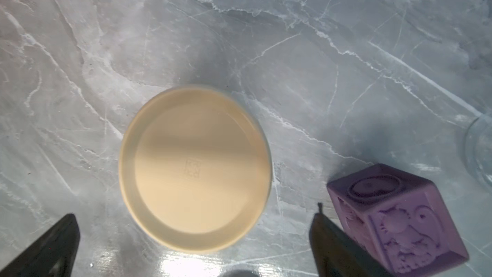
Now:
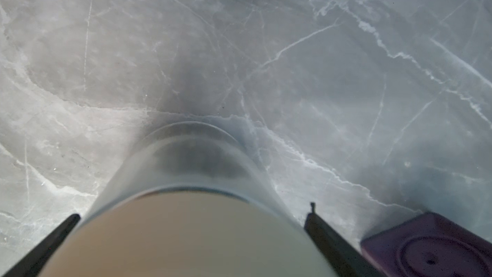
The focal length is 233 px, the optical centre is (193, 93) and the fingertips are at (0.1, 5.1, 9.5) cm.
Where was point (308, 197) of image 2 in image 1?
[286, 149]
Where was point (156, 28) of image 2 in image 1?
[186, 37]
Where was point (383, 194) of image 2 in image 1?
[342, 148]
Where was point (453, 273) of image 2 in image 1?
[378, 189]
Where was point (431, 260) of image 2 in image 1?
[368, 186]
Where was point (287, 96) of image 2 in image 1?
[269, 79]
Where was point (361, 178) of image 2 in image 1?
[324, 136]
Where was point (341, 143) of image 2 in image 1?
[309, 112]
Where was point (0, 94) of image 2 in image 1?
[94, 76]
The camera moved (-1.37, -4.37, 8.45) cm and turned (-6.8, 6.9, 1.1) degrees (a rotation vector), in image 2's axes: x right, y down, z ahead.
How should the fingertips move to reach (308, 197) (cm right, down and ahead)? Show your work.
In image 1: (286, 149)
Lens distortion: small
Corrected for the turn = (286, 149) rotated by (6.8, -6.9, -1.1) degrees = (254, 117)
Parallax in y = 117 - 197 = -80 px
Pixels from centre = 117 - 93 = 24 px
Depth = (focal length × move down - pixels from centre × move ahead) / parallax = (233 × (-4.37) - 24 × 8.45) / (-80) = (-1018.21 - 202.8) / (-80) = -1221.01 / (-80) = 15.3 cm
Right of the camera ≈ 7.5 cm
Down from the camera ≈ 6.3 cm
From the fingertips = (right, down, depth) - fingertips = (7.5, 6.3, 15.3) - (0.1, 5.1, 9.5) = (7.4, 1.2, 5.8) cm
Between the fingers? no
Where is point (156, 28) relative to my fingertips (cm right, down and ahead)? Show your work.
In image 1: (186, 37)
Lens distortion: small, but non-square pixels can throw off triangulation
Estimated depth ≈ 14.6 cm
Right of the camera ≈ -2.4 cm
Down from the camera ≈ -3.8 cm
From the fingertips = (right, down, depth) - fingertips = (-2.4, -3.8, 14.6) - (0.1, 5.1, 9.5) = (-2.5, -8.9, 5.1) cm
Between the fingers? no
